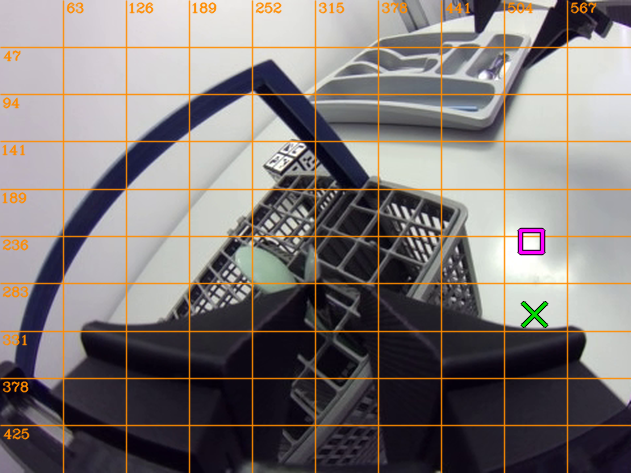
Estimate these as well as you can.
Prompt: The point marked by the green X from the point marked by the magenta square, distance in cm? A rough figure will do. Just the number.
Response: 7

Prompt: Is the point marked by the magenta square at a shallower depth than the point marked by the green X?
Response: No

